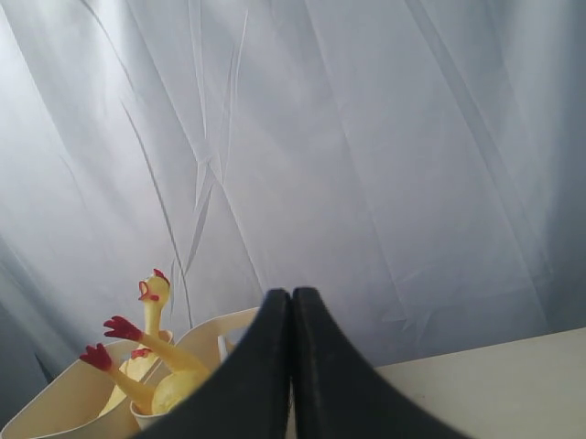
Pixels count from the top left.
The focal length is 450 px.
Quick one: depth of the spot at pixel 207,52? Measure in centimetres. Somewhere near 77.2 cm.
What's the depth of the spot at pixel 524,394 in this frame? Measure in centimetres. I'd estimate 57.2 cm.
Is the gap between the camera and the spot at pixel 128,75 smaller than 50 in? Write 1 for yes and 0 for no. 1
